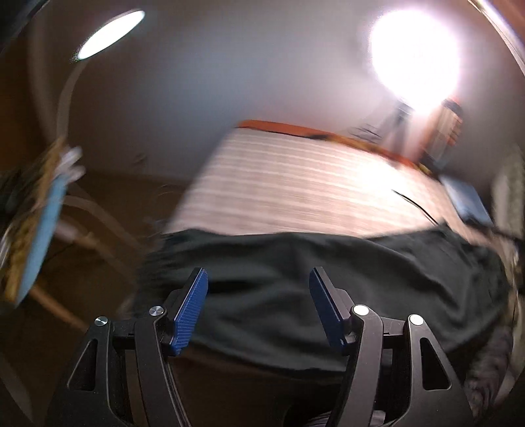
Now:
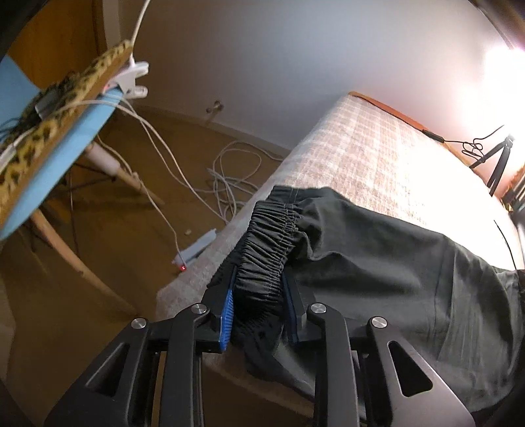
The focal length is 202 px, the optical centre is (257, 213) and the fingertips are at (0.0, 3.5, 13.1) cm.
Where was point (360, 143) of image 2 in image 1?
[245, 166]
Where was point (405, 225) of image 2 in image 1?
[250, 237]
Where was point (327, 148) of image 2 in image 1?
[217, 180]
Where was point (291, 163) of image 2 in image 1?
[188, 202]
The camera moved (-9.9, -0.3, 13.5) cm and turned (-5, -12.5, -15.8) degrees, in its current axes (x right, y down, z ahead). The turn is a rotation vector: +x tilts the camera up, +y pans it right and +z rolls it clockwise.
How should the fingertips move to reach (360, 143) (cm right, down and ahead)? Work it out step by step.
Match in image 1: (245, 166)
Lens distortion: too large to triangulate
Estimated depth ≈ 26.7 cm
Right of the camera ≈ 15.7 cm
Down from the camera ≈ -10.8 cm
From the fingertips = (right, down, depth) - fingertips = (15.7, -10.8, 26.7) - (0.0, 3.5, 13.1) = (15.7, -14.3, 13.6) cm
Would closing now pinch that exact spot? no
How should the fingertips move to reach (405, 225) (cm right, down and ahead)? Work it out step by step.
Match in image 1: (250, 237)
Lens distortion: too large to triangulate
Estimated depth ≈ 15.0 cm
Right of the camera ≈ 13.6 cm
Down from the camera ≈ 1.1 cm
From the fingertips = (right, down, depth) - fingertips = (13.6, 1.1, 15.0) - (0.0, 3.5, 13.1) = (13.6, -2.4, 1.9) cm
Would closing now pinch that exact spot? no
